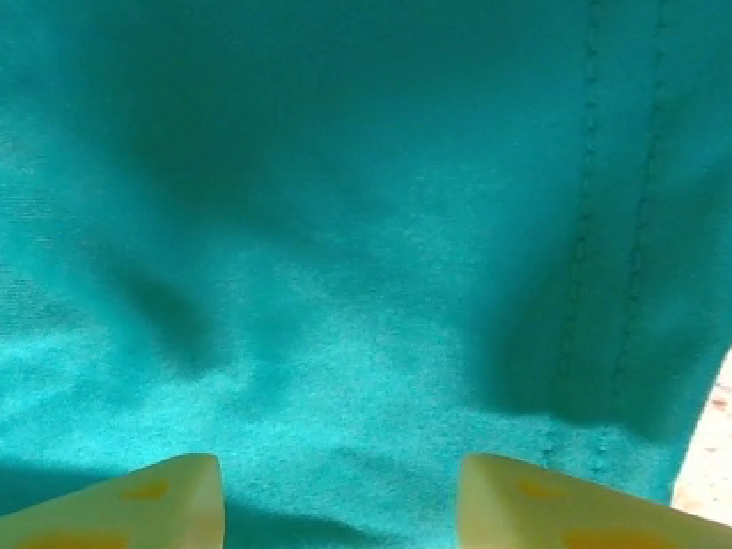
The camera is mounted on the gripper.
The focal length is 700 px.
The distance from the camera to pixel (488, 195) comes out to 0.085 meters.
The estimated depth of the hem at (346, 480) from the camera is 0.119 meters.
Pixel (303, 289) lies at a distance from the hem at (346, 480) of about 0.041 meters.
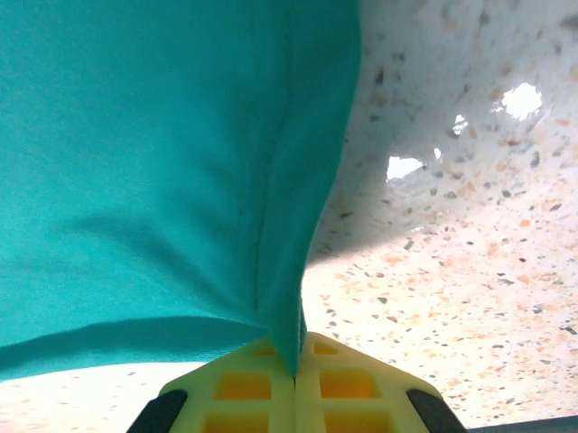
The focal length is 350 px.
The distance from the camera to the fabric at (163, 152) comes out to 0.085 meters.
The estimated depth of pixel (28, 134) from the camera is 0.086 meters.
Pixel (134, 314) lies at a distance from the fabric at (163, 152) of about 0.071 meters.
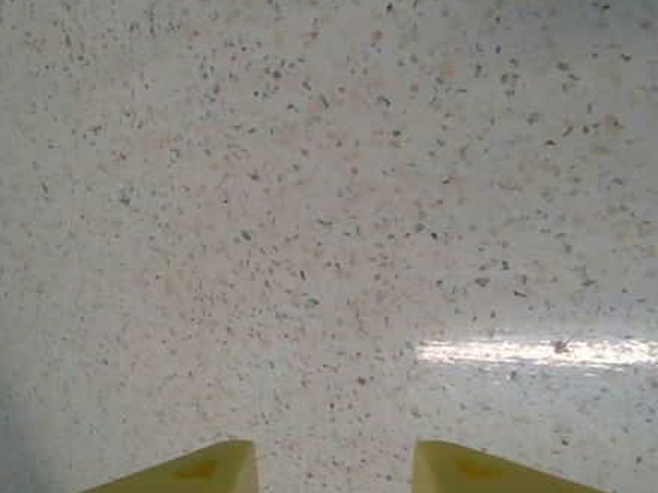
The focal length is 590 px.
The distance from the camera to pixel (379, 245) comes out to 0.204 meters.
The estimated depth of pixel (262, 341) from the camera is 0.255 meters.
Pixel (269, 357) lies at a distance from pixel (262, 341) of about 0.008 meters.
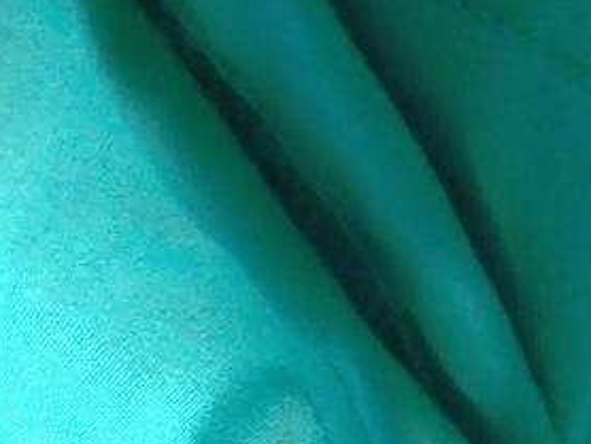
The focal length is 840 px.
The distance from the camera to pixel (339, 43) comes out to 0.086 meters.
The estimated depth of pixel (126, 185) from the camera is 0.099 meters.
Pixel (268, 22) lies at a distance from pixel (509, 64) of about 0.023 meters.
